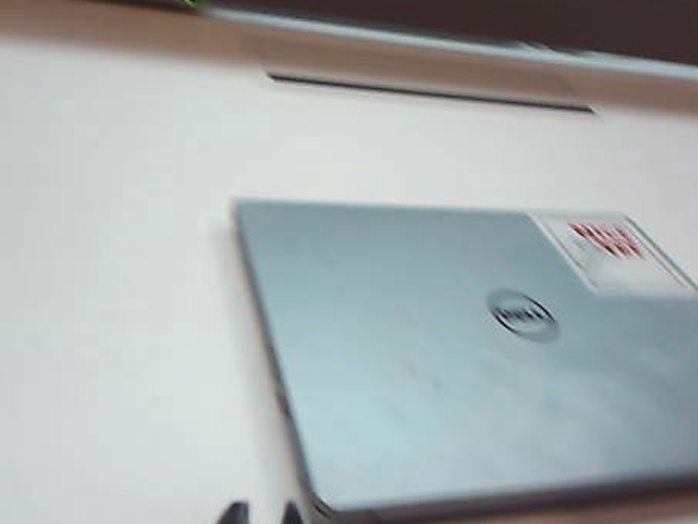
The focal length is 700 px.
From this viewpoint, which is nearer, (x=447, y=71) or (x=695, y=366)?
(x=695, y=366)

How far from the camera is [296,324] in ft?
1.248

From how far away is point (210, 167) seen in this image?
519mm

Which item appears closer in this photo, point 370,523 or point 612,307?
point 370,523

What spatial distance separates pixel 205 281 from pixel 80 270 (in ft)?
0.232

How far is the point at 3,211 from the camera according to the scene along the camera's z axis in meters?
0.424

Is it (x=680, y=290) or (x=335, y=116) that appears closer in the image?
(x=680, y=290)

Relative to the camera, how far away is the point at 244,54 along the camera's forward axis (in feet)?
2.277

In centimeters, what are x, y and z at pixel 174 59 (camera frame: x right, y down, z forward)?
(-16.2, -18.9, 64.6)

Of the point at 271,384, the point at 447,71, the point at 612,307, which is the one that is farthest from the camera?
the point at 447,71

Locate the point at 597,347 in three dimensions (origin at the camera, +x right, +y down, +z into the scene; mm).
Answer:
(149, 51, 427)

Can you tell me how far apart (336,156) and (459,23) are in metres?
0.341

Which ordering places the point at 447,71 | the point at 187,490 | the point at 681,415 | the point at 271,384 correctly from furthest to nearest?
the point at 447,71, the point at 681,415, the point at 271,384, the point at 187,490

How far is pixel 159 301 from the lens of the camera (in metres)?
0.397

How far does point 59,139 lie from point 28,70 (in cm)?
10.9

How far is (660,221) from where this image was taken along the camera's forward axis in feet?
2.041

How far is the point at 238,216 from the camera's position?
44.8 centimetres

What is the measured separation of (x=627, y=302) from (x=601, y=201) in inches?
7.08

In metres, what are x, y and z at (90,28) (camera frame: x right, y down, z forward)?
(-0.245, -0.221, 0.655)

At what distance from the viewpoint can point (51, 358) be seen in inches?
13.66

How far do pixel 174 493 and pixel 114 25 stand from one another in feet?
1.697

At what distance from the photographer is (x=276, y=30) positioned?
0.768 m

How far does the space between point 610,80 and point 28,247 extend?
75.0cm
